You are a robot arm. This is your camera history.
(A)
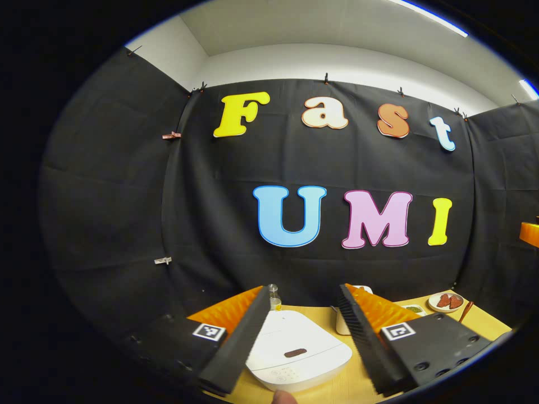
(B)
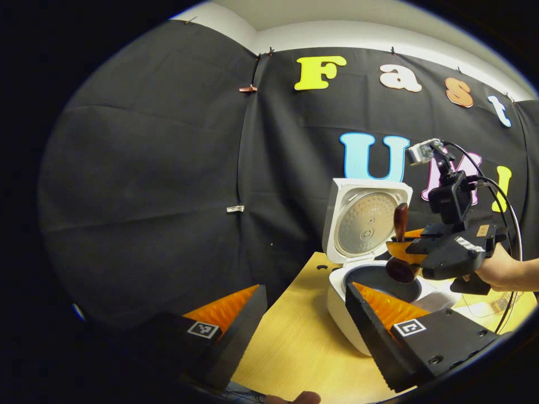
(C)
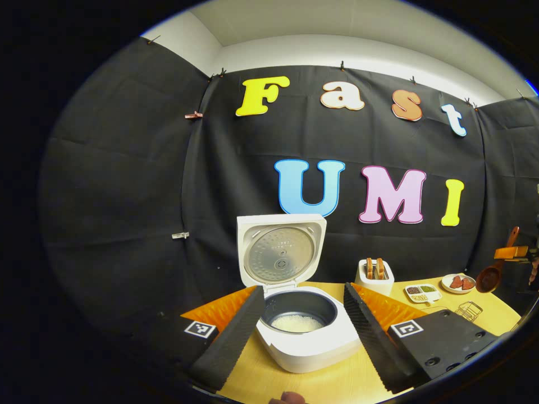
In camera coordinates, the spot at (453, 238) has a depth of 528mm.
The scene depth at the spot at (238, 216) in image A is 840mm.
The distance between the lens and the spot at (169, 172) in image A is 876mm.
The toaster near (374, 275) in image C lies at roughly 512mm from the camera.
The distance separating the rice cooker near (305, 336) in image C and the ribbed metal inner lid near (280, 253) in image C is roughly 256mm.
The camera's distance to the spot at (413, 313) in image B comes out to 61mm.
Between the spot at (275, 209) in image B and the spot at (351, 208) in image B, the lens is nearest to the spot at (351, 208) in image B.
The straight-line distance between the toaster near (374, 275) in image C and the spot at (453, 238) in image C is 560mm.
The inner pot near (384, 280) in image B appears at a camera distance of 394mm.
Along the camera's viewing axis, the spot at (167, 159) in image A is 873mm out.
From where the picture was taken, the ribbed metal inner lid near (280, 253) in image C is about 460mm away.
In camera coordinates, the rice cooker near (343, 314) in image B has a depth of 294mm.
